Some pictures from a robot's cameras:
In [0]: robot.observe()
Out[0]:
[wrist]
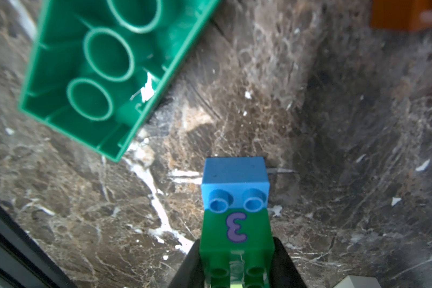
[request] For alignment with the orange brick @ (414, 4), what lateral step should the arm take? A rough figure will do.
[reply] 2 inches right
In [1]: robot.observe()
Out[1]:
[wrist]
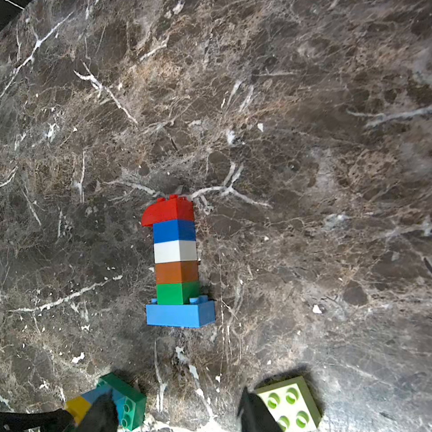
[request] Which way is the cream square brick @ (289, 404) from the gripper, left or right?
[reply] right
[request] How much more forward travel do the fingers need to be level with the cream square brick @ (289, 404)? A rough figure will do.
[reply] 4 inches
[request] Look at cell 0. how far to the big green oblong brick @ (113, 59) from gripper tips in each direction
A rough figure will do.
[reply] 1 inch left; 3 inches up; 0 inches back
